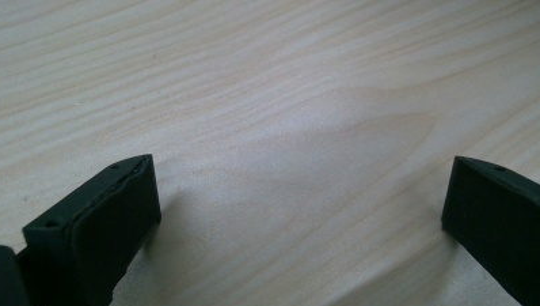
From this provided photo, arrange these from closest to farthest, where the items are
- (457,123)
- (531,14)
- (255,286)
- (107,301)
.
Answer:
(107,301)
(255,286)
(457,123)
(531,14)

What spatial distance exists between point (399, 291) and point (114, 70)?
0.136 meters

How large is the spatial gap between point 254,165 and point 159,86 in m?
0.054

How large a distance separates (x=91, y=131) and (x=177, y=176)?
1.59 inches

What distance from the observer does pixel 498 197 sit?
6.6 cm

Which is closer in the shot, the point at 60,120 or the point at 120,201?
the point at 120,201

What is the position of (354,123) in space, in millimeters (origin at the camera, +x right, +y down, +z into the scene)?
(32, -11, 112)

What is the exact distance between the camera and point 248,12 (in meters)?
0.140

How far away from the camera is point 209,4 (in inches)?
5.64

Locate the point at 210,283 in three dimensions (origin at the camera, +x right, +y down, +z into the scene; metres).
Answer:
(-0.018, 0.039, 0.089)

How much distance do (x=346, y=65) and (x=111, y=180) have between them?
9.8cm

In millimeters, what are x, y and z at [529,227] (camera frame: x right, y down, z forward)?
(54, 15, 60)

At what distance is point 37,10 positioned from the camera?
5.69 inches

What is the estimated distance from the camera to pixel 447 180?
0.331 ft

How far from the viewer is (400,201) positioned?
0.098m

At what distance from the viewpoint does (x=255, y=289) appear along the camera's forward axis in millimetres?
88

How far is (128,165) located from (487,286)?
0.358ft

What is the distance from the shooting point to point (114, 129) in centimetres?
11.3

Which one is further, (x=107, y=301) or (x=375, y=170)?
(x=375, y=170)

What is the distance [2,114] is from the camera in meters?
0.118

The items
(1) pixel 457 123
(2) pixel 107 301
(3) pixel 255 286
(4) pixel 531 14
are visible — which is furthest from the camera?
(4) pixel 531 14

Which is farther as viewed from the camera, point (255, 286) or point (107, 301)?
point (255, 286)

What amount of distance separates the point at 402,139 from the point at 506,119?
0.140 ft
